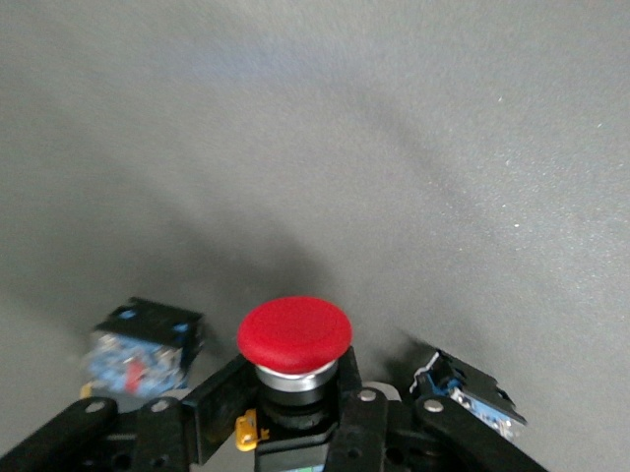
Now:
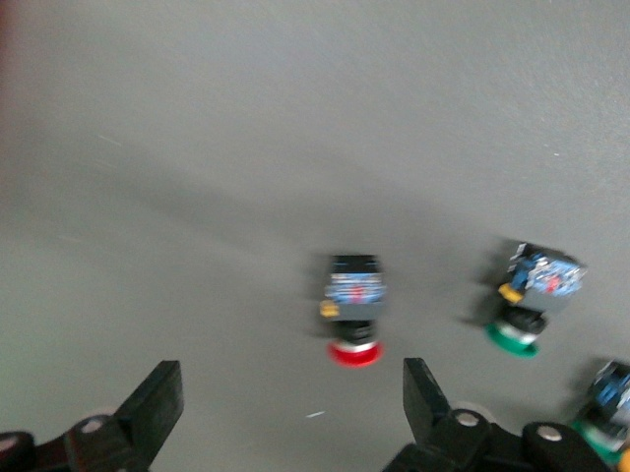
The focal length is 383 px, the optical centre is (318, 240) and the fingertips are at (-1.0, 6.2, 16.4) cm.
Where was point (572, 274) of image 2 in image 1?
[499, 428]
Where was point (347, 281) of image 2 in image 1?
[125, 351]
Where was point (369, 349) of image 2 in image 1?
out of view
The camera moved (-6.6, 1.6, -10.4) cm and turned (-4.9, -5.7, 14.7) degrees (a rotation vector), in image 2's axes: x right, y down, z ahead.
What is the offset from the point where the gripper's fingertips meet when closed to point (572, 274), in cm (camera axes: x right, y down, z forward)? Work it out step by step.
Match in image 1: (499, 428)
Lens distortion: small
Without the rotation = (499, 428) rotated by (4.9, 5.7, -14.7) degrees = (580, 342)
Parallax in y = 342 - 274 = 68 px
Pixels from centre = 342 - 240 = 102 px
Depth = (focal length * move down - pixels from centre * move ahead) / parallax = (383 * 1.6 - 102 * (-10.4)) / 68 = (612.8 - (-1060.8)) / 68 = 1673.6 / 68 = 24.6 cm
Right of the camera: about 16.5 cm
Down from the camera: about 2.3 cm
Offset = (right, down, depth) - fingertips = (16.5, 2.3, 24.6) - (-1.0, 6.2, 16.4) = (17.5, -3.9, 8.2) cm
Would closing now pinch that exact spot? no
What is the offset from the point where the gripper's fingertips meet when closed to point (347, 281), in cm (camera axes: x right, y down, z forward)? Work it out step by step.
Match in image 1: (125, 351)
Lens distortion: small
Without the rotation = (125, 351) rotated by (4.9, 5.7, -14.7) degrees = (202, 350)
Parallax in x = 202 - 347 = -145 px
Pixels from centre = 202 - 318 = -116 px
Depth = (focal length * move right - pixels from centre * move ahead) / parallax = (383 * (-6.6) - (-116) * (-10.4)) / (-145) = (-2527.8 - 1206.4) / (-145) = -3734.2 / (-145) = 25.8 cm
Right of the camera = (x - centre x) * depth / focal length = (347 - 318) * 25.8 / 383 = 2.0 cm
Down from the camera = (y - centre y) * depth / focal length = (281 - 240) * 25.8 / 383 = 2.8 cm
Offset = (right, down, depth) - fingertips = (2.0, 2.8, 25.8) - (-1.0, 6.2, 16.4) = (3.0, -3.4, 9.4) cm
Would closing now pinch that exact spot? no
